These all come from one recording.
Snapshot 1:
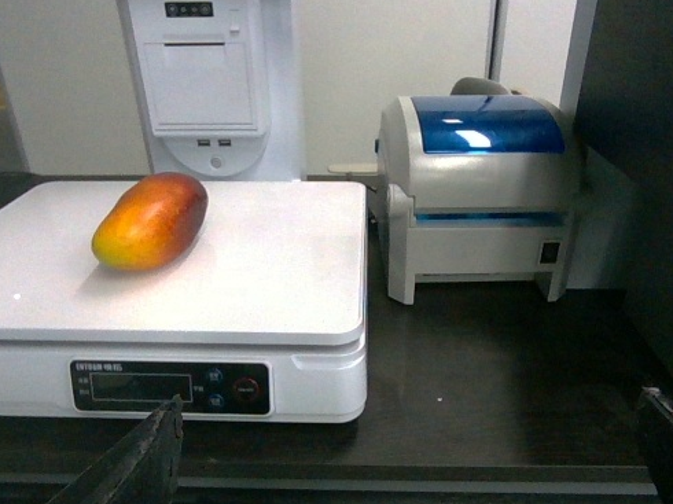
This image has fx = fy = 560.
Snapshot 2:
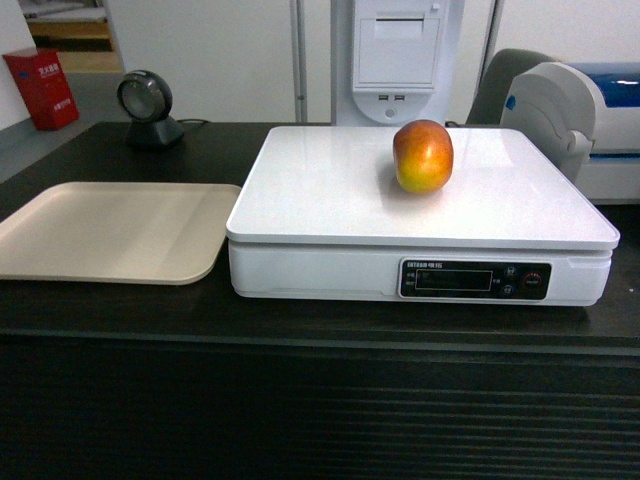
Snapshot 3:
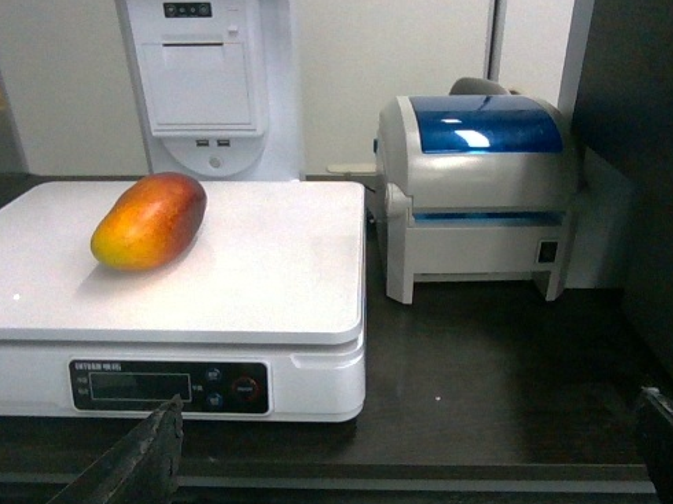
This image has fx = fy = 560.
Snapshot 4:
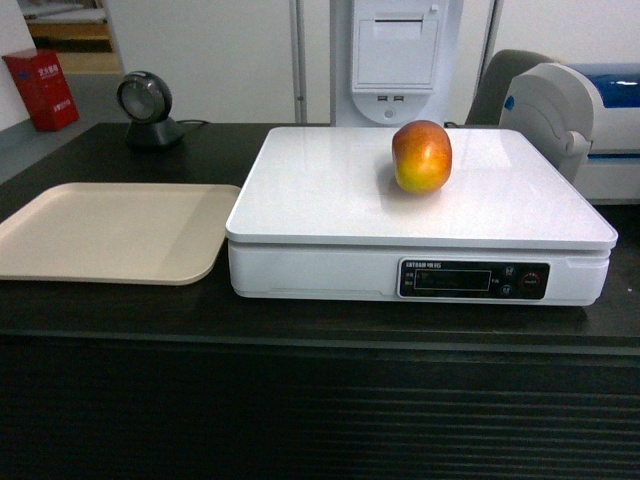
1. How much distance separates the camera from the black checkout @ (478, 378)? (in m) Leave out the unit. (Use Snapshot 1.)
0.447
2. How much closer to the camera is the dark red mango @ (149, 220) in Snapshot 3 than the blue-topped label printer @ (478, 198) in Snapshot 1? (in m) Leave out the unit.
0.092
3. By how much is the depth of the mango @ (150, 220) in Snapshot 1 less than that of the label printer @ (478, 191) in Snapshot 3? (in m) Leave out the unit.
0.092
